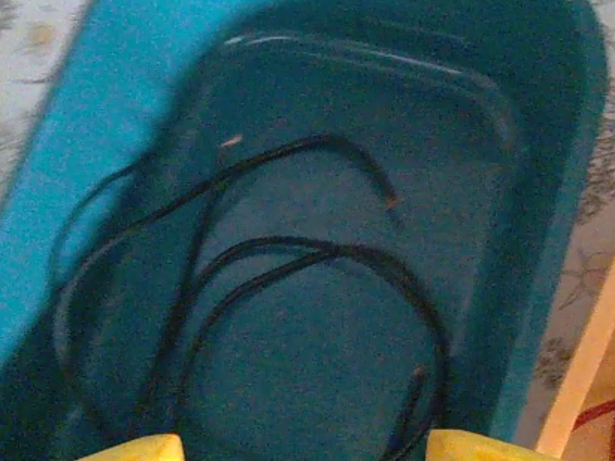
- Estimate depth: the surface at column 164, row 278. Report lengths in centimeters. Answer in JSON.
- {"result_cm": 23.3}
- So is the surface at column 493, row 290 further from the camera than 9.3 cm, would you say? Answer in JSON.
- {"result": true}
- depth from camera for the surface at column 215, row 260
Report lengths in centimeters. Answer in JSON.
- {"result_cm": 22.9}
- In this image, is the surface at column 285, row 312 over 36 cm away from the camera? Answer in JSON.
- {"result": false}
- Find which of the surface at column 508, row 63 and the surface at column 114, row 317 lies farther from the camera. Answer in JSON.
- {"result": "surface at column 114, row 317"}
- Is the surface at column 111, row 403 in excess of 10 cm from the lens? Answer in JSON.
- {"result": true}
